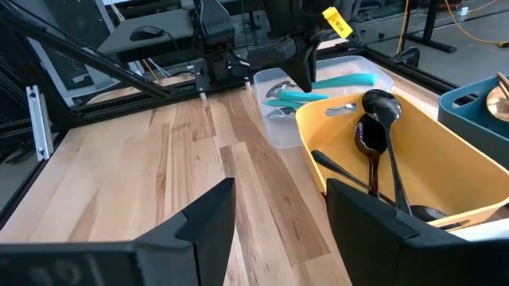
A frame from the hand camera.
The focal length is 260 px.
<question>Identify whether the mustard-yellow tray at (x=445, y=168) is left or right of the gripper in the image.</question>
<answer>Right, I think.</answer>
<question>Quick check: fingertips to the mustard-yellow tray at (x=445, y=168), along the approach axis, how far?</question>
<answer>146 millimeters.</answer>
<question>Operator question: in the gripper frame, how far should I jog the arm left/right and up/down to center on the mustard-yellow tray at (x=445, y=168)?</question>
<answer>The gripper should go 183 millimeters to the right and 63 millimeters down.</answer>
